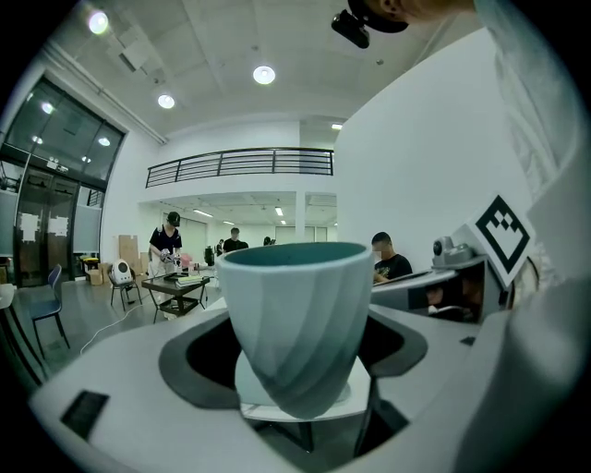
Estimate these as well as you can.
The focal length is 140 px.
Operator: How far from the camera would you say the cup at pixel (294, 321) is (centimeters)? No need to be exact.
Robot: 8 cm
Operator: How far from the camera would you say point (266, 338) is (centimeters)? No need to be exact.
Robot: 8 cm
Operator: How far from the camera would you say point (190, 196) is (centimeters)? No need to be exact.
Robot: 326 cm
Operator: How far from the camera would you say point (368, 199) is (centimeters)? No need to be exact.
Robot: 177 cm
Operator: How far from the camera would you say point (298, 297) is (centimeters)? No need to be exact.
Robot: 8 cm
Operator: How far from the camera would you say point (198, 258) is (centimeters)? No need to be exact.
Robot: 625 cm
